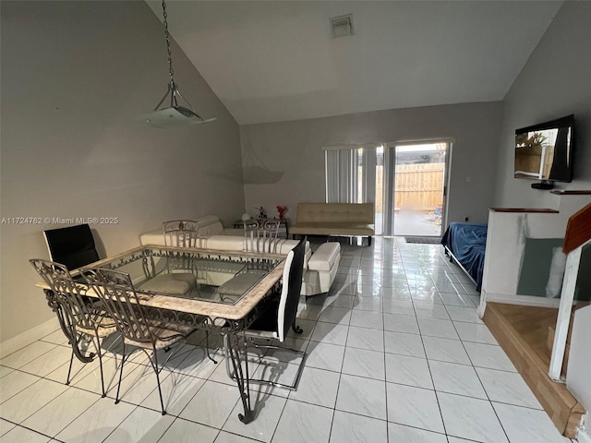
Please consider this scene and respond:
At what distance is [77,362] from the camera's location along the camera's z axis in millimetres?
1939

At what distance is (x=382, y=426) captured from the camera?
1366mm

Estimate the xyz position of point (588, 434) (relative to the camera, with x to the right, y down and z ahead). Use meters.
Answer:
(1.39, 1.01, 1.21)

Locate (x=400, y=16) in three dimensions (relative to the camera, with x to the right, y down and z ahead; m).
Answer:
(1.23, -2.41, 2.98)

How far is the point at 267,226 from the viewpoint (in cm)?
266

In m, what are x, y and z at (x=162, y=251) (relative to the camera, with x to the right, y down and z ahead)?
(-1.30, 0.29, 2.47)

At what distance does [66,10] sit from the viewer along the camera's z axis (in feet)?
7.80

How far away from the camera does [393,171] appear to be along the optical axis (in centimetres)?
488

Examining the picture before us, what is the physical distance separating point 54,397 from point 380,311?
252 centimetres

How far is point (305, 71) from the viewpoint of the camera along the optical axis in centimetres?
391

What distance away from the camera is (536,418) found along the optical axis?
138 centimetres

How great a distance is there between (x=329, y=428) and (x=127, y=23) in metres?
4.35

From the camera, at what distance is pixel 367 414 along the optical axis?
1.43 m

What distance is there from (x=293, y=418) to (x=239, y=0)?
4.04m

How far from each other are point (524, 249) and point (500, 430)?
4.44ft

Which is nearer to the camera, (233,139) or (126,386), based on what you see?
(126,386)

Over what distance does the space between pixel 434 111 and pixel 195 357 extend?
5056 millimetres

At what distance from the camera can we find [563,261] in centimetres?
194

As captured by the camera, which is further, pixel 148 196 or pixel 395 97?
pixel 395 97

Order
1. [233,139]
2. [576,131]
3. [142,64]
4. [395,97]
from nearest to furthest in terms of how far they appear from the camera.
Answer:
[576,131], [142,64], [395,97], [233,139]

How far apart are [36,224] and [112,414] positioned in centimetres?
173

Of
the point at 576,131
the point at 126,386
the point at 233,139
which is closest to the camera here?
the point at 126,386

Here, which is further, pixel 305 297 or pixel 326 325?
pixel 305 297
